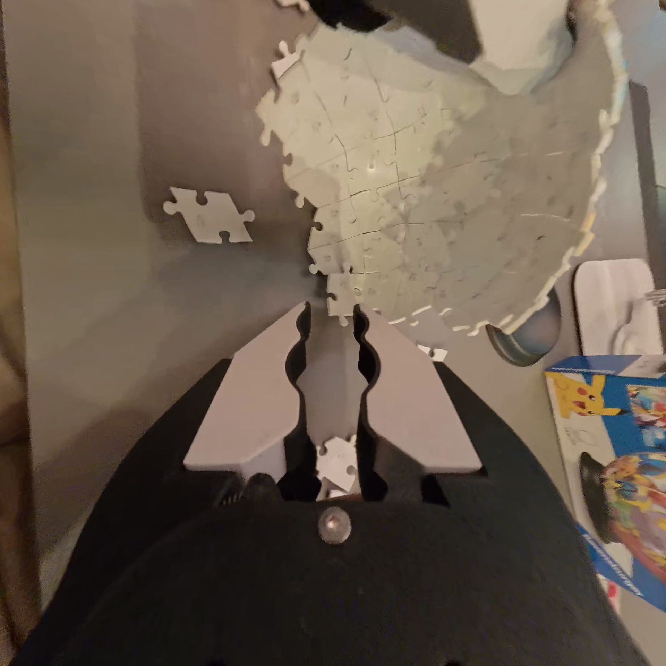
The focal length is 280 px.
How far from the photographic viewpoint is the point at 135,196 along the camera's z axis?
13.3 centimetres

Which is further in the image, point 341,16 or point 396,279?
point 396,279

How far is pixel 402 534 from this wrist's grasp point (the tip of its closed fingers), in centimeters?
11.6

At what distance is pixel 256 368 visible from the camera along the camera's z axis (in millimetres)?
90

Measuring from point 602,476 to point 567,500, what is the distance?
4.7 centimetres

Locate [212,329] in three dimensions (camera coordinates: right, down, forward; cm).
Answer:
(-6.2, -0.2, 14.4)

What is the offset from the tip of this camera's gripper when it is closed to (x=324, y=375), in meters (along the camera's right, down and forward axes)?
(-0.006, 0.040, 0.015)

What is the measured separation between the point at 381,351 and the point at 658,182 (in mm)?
542

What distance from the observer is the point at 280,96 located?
0.376 feet

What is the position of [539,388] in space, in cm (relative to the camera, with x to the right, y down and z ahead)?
(18.5, 5.0, 25.0)

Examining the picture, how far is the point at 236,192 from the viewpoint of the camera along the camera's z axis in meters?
0.15

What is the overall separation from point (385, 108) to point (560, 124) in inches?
3.04

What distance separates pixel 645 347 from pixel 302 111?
1.402 feet

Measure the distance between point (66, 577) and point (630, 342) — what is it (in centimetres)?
43.8

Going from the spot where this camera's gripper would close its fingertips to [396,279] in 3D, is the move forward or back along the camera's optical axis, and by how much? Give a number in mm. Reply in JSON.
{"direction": "forward", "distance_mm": 23}

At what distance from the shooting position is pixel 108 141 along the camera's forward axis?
13.0 cm

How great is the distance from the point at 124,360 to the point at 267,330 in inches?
2.90

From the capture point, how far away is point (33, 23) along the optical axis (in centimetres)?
12.1

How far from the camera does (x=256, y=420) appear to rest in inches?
2.89

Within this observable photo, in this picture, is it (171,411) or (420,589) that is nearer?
(420,589)

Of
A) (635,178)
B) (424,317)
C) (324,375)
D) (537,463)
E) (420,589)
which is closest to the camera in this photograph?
(420,589)

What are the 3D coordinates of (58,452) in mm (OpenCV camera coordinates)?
(-114, 50, 116)

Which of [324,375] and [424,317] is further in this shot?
[424,317]

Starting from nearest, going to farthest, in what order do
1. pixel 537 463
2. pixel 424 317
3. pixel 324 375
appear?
1. pixel 537 463
2. pixel 324 375
3. pixel 424 317

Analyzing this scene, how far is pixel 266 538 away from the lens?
0.156 ft

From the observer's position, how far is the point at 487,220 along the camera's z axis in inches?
5.80

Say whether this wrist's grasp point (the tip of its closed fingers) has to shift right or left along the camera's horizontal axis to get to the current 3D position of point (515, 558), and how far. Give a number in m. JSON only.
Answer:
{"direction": "right", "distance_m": 0.029}
